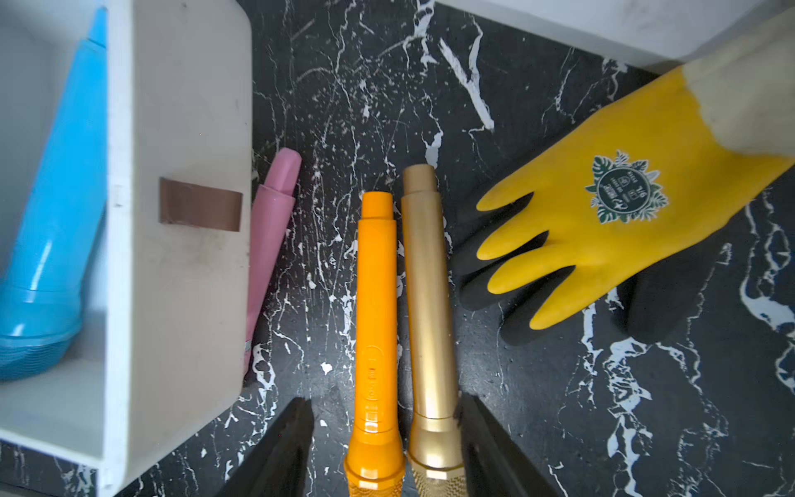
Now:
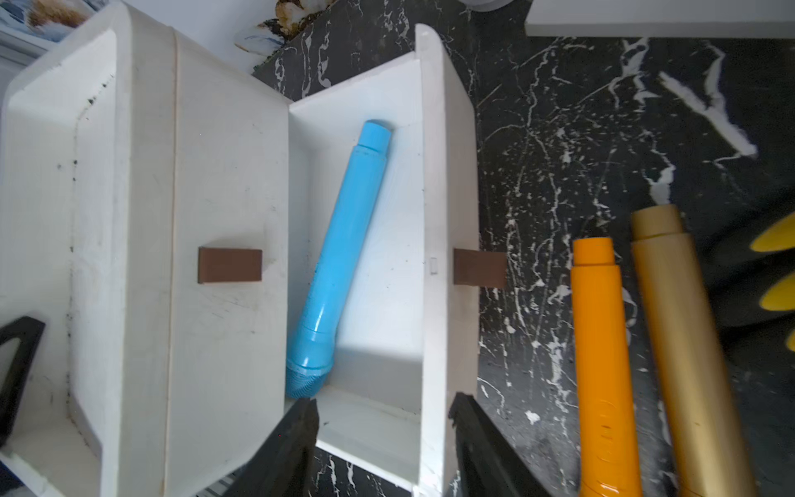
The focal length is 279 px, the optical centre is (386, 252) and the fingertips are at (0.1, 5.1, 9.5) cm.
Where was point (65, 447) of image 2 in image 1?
out of view
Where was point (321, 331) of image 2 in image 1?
[45, 289]
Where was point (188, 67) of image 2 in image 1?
out of view
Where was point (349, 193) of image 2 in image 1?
[70, 102]
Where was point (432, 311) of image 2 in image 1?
[116, 253]
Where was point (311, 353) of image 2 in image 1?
[26, 318]
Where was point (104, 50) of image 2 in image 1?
out of view
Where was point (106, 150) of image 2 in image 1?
out of view
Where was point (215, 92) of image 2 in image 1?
out of view
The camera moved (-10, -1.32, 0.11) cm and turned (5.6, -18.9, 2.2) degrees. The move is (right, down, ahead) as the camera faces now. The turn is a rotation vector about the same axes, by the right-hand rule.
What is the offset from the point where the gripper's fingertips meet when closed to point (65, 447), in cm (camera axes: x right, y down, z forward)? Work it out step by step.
In image 1: out of view, so can't triangulate
Depth by eye: about 18.7 cm
Right of the camera: about -21.7 cm
Down from the camera: about 12.3 cm
From the fingertips = (right, down, depth) - fingertips = (-21.7, 12.3, 18.7) - (0.1, 5.1, 9.5) = (-21.8, 7.2, 9.2) cm
Between the fingers? no
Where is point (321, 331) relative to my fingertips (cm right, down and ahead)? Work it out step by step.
In image 1: (45, 289)
Lens distortion: small
With the camera's turn undone = (45, 289) rotated by (-5.6, 18.9, -2.2) degrees = (211, 313)
Parallax in x = 211 - 321 = -110 px
Pixels from centre = 211 - 386 = -175 px
Depth = (focal length * move right - pixels from centre * move ahead) / parallax = (279 * (-10) - (-175) * 0.11) / (-110) = (-2790 - (-19.25)) / (-110) = -2770.75 / (-110) = 25.2 cm
Right of the camera: about -5.8 cm
Down from the camera: about 6.7 cm
From the fingertips = (right, down, depth) - fingertips = (-5.8, 6.7, 25.2) - (0.1, 5.1, 9.5) = (-5.9, 1.6, 15.7) cm
Between the fingers? no
